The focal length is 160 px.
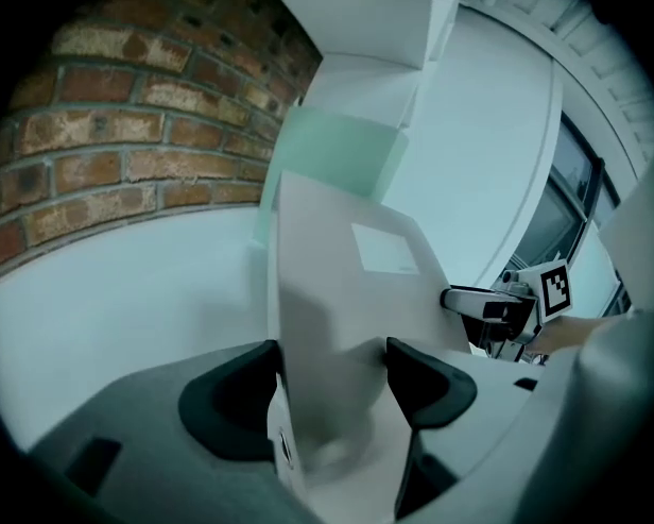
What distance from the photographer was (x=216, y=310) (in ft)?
0.620

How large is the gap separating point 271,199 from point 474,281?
1.107m

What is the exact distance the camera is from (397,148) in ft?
0.733

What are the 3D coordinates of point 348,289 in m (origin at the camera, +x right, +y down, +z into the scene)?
(0.014, 0.018, 0.102)

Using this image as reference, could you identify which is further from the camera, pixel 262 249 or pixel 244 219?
pixel 262 249

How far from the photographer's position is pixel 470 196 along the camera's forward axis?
61.4cm

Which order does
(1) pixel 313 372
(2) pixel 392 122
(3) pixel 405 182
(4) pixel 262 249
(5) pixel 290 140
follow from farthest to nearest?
(3) pixel 405 182 > (4) pixel 262 249 > (5) pixel 290 140 > (2) pixel 392 122 > (1) pixel 313 372

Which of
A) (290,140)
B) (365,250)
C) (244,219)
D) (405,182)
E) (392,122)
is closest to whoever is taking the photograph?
(365,250)

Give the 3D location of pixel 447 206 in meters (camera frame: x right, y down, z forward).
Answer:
(0.605, -0.280, 0.672)

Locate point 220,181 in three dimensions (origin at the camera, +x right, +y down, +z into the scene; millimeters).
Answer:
(-242, -183, 305)

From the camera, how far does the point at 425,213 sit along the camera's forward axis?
72.0cm

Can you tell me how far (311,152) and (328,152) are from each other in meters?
0.036

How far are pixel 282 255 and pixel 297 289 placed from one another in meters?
0.023

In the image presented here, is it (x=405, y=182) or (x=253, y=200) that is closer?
(x=253, y=200)

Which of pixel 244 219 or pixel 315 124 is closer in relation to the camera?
pixel 315 124

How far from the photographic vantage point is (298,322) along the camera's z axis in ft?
0.273

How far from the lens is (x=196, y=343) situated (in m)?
0.142

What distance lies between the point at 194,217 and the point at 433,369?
0.352 m

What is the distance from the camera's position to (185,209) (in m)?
0.262

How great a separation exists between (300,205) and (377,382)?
13.2 cm

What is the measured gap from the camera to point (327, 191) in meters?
0.137

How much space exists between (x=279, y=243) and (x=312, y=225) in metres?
0.028

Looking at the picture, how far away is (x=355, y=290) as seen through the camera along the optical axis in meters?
0.104
